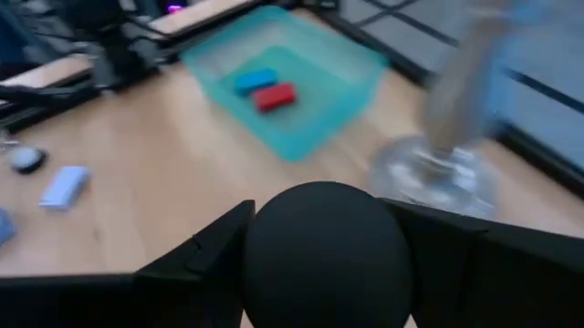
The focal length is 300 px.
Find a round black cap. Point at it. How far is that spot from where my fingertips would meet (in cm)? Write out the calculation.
Where the fingertips would meet: at (319, 213), depth ≈ 10.9 cm
Round black cap: at (326, 251), depth ≈ 7.9 cm
Ahead = object depth − fingertip depth = 7.9 − 10.9 = -3.0 cm
Right of the fingertips ≈ -0.1 cm
Down from the fingertips ≈ 0.5 cm
Straight-line distance = √(ahead² + right² + down²) = √((-3.0)² + (-0.1)² + 0.5²) = 3.0 cm
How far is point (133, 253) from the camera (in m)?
0.35
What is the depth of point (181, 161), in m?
0.42
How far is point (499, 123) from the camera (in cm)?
36.6
